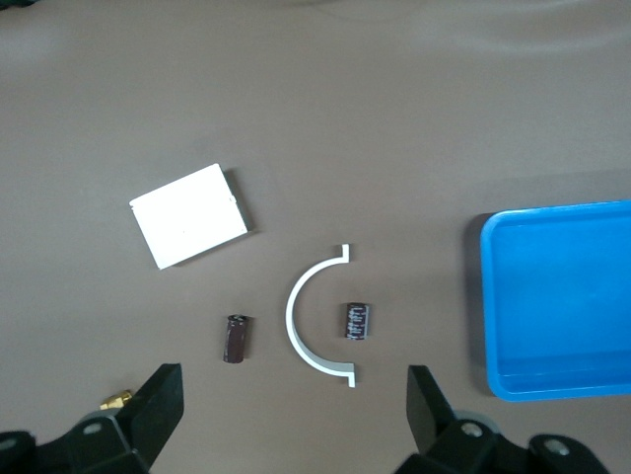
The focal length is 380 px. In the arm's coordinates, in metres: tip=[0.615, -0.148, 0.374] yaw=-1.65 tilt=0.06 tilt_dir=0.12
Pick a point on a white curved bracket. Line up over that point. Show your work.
White curved bracket: pixel (340, 369)
Spot straight below the gripper: (315, 276)
Error right in the image ≈ 0.034 m
Error up in the image ≈ -0.130 m
Image right, in the arm's axes = (cos(yaw), sin(yaw)) = (cos(-1.65), sin(-1.65)) = (-0.079, -0.997)
Image up, in the arm's axes = (-sin(yaw), cos(yaw)) = (0.997, -0.079)
Move = error right × image right + error up × image up = 0.034 × (-0.079, -0.997) + (-0.130) × (0.997, -0.079) = (-0.132, -0.024) m
New position = tip + move = (0.615, -0.148) + (-0.132, -0.024) = (0.483, -0.172) m
Distance to move = √((-0.132)² + (-0.024)²) = 0.134 m
Lined up before the move (within 0.02 m)? 0.134 ≥ 0.02, so no
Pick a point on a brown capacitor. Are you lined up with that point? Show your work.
Brown capacitor: pixel (238, 321)
Spot straight below the gripper: (315, 276)
Error right in the image ≈ -0.107 m
Error up in the image ≈ -0.059 m
Image right, in the arm's axes = (cos(yaw), sin(yaw)) = (cos(-1.65), sin(-1.65)) = (-0.079, -0.997)
Image up, in the arm's axes = (-sin(yaw), cos(yaw)) = (0.997, -0.079)
Move = error right × image right + error up × image up = -0.107 × (-0.079, -0.997) + (-0.059) × (0.997, -0.079) = (-0.050, 0.111) m
New position = tip + move = (0.615, -0.148) + (-0.050, 0.111) = (0.565, -0.037) m
Distance to move = √((-0.050)² + 0.111²) = 0.122 m
Lined up (within 0.02 m)? 0.122 ≥ 0.02, so no
